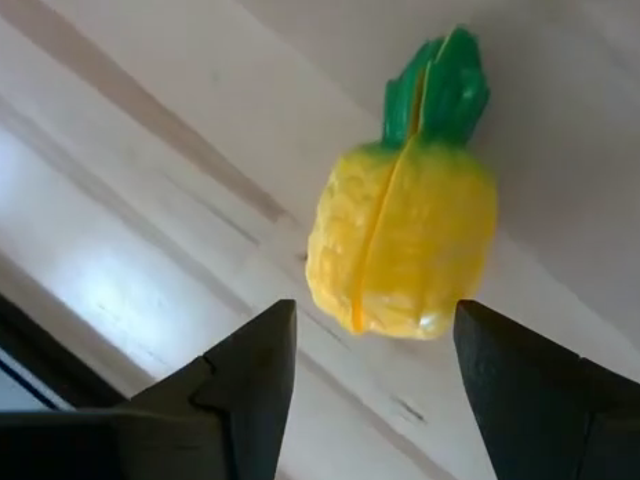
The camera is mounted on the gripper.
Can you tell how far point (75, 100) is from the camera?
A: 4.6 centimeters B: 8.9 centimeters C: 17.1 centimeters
C: 17.1 centimeters
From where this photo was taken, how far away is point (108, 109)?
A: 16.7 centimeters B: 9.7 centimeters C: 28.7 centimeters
A: 16.7 centimeters
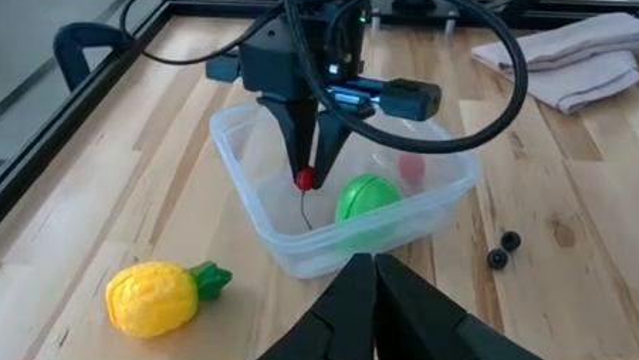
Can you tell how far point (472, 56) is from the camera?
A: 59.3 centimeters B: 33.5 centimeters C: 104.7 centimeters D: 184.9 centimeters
A: 59.3 centimeters
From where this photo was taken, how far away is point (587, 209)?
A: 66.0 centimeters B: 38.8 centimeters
B: 38.8 centimeters
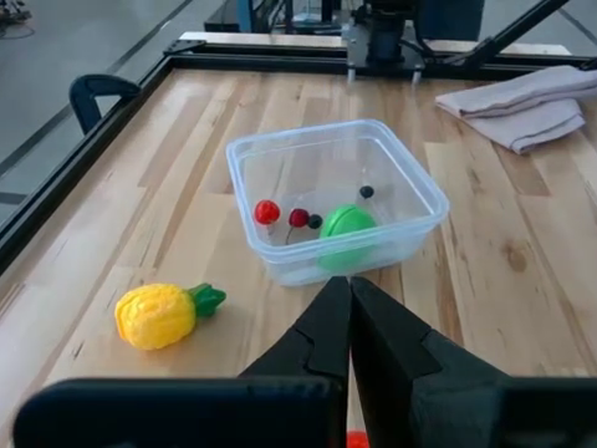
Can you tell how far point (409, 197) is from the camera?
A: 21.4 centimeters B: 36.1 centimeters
B: 36.1 centimeters
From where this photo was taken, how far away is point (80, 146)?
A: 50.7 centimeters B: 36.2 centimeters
A: 50.7 centimeters
